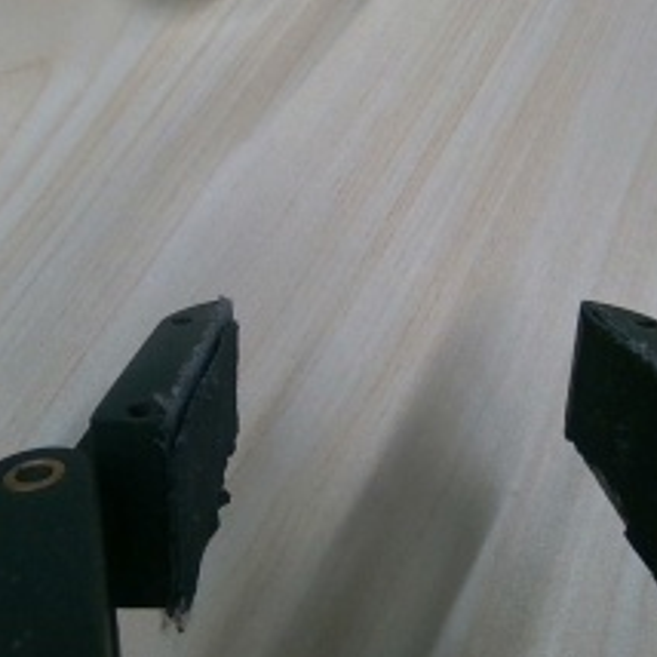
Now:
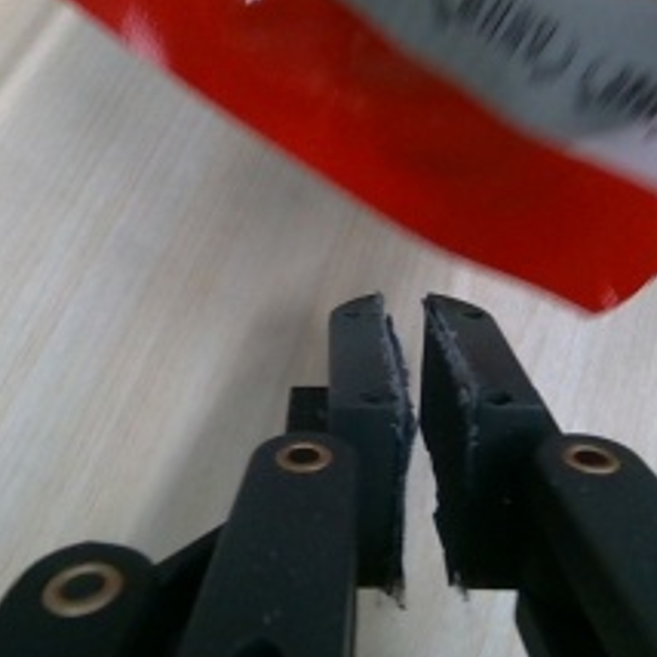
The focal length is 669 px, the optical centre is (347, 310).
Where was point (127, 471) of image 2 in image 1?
[517, 231]
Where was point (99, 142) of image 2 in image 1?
[478, 3]
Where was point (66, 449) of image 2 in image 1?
[471, 209]
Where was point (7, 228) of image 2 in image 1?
[416, 54]
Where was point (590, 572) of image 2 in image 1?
on the gripper
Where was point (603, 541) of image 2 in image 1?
on the gripper
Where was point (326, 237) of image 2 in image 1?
out of view
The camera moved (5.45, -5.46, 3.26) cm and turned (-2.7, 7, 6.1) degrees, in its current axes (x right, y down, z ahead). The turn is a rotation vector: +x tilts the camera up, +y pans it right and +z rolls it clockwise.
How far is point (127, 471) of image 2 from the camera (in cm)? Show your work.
In image 1: (517, 231)
Lens distortion: small
Corrected for the turn = (517, 231) rotated by (2.7, -7, -6.1) degrees = (422, 188)
Parallax in x = 422 - 127 = 295 px
Pixels from centre = 422 - 347 = 75 px
Depth = (focal length * move right - pixels from centre * move ahead) / parallax = (669 * 5.45 - 75 * 3.26) / 295 = (3646.05 - 244.5) / 295 = 3401.55 / 295 = 11.5 cm
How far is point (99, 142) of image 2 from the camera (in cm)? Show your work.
In image 1: (478, 3)
Lens distortion: small
Corrected for the turn = (478, 3) rotated by (2.7, -7, -6.1) degrees = (362, -40)
Parallax in x = 362 - 99 = 263 px
Pixels from centre = 362 - 347 = 15 px
Depth = (focal length * move right - pixels from centre * move ahead) / parallax = (669 * 5.45 - 15 * 3.26) / 263 = (3646.05 - 48.9) / 263 = 3597.15 / 263 = 13.7 cm
